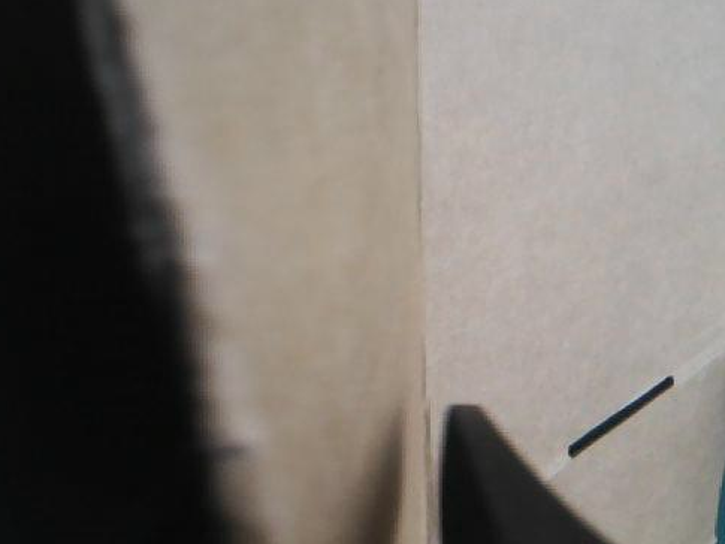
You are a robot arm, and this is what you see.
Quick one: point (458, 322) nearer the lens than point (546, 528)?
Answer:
no
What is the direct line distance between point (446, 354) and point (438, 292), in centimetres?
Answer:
~1.6 cm
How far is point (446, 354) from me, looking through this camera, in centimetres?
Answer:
~16.9 cm
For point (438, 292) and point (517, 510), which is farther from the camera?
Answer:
point (438, 292)
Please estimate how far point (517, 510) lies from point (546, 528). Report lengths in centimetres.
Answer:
~0.4 cm
